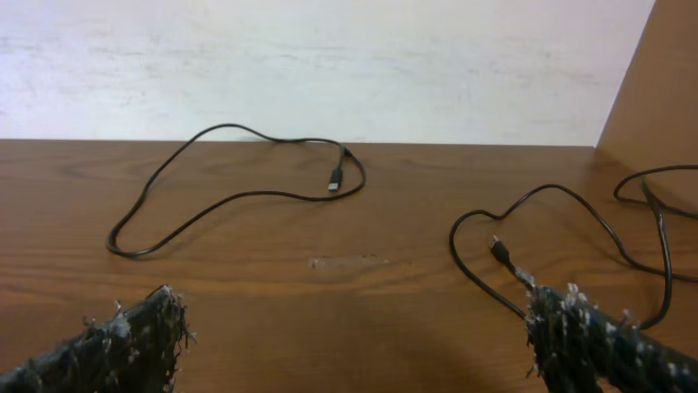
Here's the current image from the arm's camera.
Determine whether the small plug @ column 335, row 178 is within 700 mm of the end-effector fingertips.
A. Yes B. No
A.
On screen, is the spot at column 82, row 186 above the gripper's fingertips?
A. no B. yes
B.
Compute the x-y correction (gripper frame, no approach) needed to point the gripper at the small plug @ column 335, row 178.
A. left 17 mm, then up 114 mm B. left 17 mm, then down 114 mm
B.
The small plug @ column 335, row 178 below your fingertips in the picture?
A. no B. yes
A.
